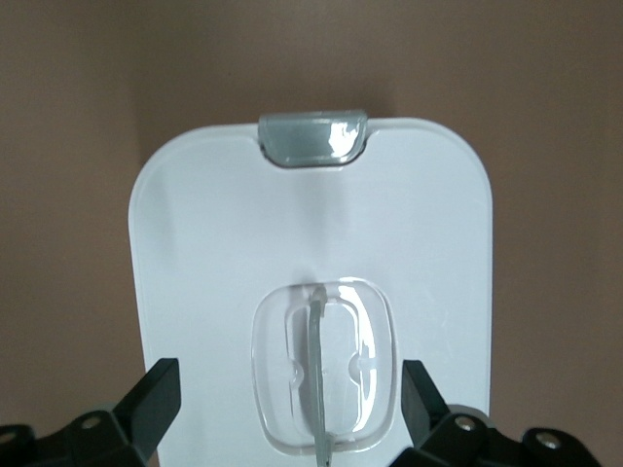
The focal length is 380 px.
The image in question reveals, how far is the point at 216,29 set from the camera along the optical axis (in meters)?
0.35

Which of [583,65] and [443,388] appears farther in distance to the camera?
[583,65]

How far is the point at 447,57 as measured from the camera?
0.38 metres

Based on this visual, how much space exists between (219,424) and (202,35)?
0.34 meters

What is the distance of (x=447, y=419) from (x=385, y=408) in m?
0.17

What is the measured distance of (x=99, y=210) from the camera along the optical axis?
0.37 meters

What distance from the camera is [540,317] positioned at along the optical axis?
0.43 metres

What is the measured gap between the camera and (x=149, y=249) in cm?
23.3

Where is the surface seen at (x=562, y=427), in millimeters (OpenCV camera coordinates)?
(301, 231, 455)

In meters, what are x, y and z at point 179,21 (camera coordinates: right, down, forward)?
(-0.126, -0.202, 0.350)

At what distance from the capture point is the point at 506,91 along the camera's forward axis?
1.270 feet

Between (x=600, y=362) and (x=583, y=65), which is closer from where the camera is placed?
(x=583, y=65)

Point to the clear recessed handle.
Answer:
[341, 320]

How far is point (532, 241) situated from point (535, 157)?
0.09m

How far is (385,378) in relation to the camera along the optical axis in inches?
10.17

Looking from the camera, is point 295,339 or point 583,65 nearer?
point 295,339

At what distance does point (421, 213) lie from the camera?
0.24 metres

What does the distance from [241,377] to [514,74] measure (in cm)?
38.9
